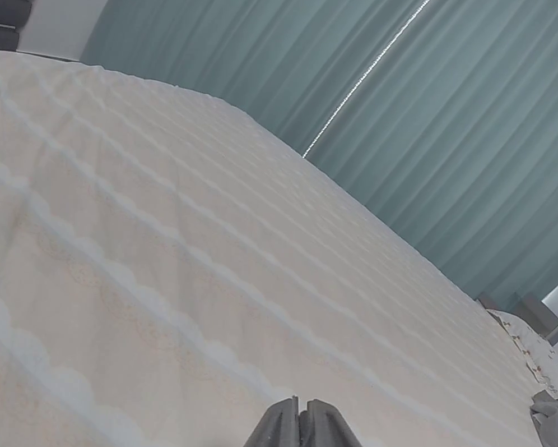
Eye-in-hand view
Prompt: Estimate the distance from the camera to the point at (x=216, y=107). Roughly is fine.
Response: Close to 86cm.

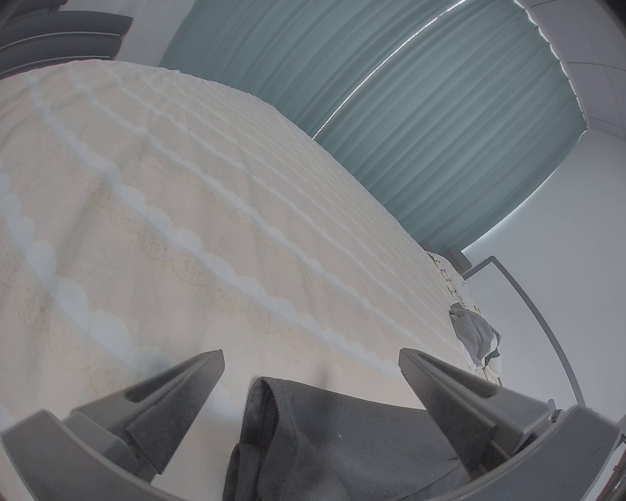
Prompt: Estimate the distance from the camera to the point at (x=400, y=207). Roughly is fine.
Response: Close to 157cm.

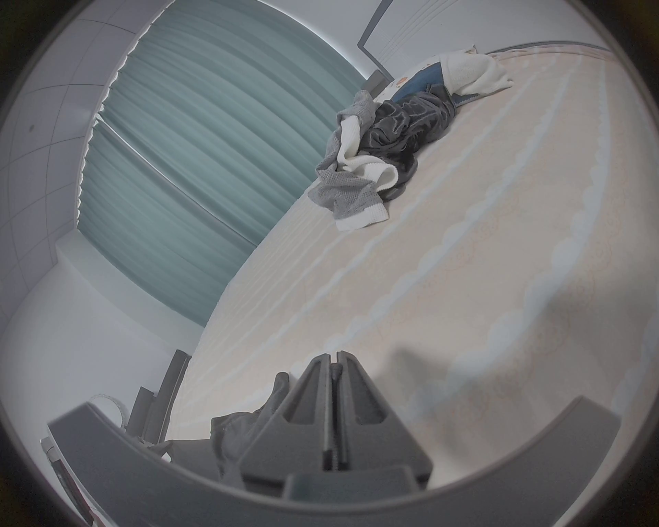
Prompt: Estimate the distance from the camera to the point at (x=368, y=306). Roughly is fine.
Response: Close to 16cm.

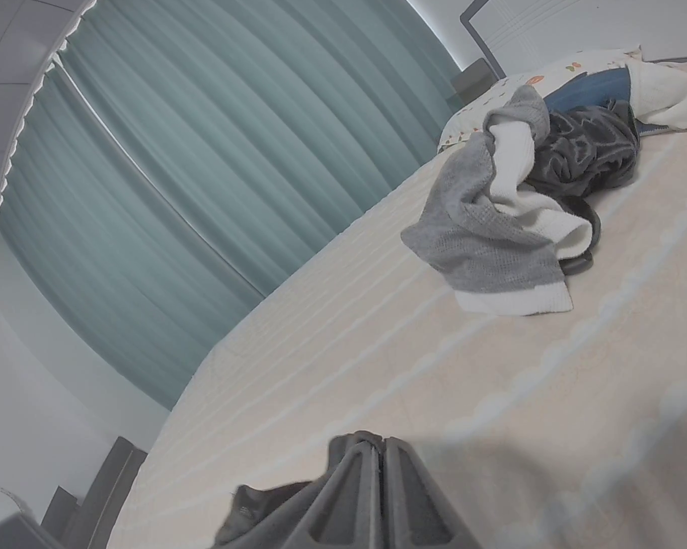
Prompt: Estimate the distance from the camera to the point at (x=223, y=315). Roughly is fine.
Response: Close to 172cm.

